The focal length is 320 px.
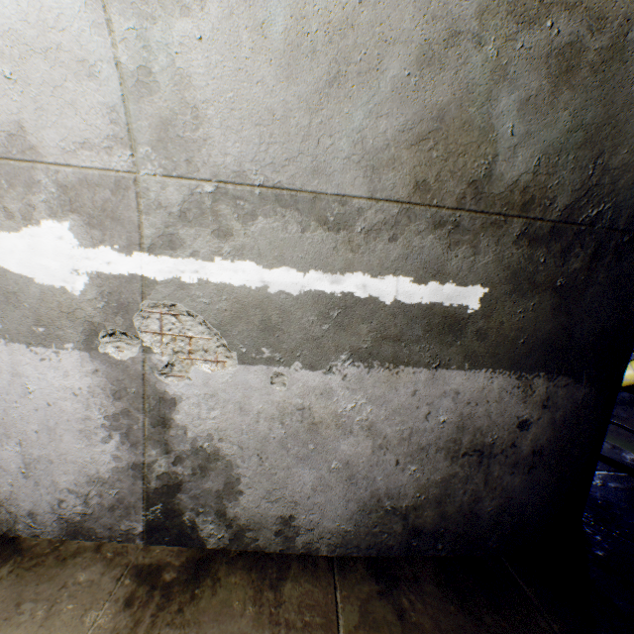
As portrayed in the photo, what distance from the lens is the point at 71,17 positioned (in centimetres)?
127

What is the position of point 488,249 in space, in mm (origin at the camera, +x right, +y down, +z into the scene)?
(953, -376, 1758)

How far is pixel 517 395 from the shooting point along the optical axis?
6.59 ft

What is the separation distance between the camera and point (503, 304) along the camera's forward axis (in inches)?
73.3

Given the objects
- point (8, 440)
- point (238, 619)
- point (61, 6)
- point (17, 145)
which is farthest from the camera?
point (8, 440)

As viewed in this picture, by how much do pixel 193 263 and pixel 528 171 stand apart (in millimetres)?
1794

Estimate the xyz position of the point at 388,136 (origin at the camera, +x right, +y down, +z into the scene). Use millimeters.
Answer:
(338, -851, 1492)

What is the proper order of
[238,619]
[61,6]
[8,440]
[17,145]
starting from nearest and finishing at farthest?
[61,6], [17,145], [238,619], [8,440]

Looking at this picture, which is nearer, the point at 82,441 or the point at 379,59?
the point at 379,59

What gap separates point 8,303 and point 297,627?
234cm

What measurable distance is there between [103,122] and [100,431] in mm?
1684

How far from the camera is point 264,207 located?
163 centimetres

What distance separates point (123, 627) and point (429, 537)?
1.82m

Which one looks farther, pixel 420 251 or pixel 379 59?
pixel 420 251

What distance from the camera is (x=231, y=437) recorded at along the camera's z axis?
1.94m

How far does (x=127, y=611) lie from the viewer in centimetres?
166

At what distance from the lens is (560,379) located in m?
2.03

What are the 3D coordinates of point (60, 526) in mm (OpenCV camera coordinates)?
(-1628, 1332, 2016)

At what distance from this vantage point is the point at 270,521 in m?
2.05

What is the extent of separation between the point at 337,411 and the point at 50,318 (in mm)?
1718

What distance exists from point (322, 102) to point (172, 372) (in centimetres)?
161

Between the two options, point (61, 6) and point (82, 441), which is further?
point (82, 441)

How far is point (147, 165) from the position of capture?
1.56 meters
